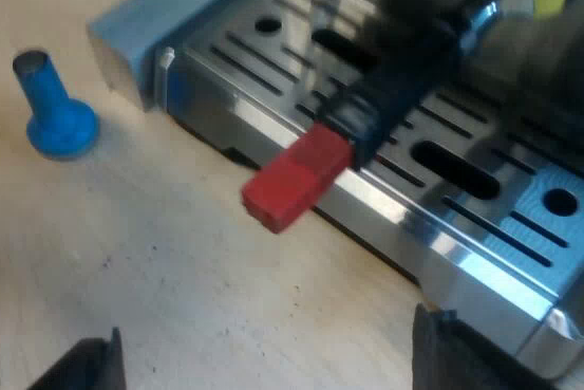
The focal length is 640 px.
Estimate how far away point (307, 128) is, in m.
0.404
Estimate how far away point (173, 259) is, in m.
0.426
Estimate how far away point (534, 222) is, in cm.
35.7
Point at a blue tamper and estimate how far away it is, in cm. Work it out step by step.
Position in the image: (51, 107)
Endpoints: (12, 65), (84, 154)
Size in pixels = √((84 - 12)² + (154 - 65)²) = 114 px
Physical size ≈ 7.8 cm
Distance from the camera = focal length · physical size / size in pixels = 640 · 7.8 / 114 = 43.8 cm
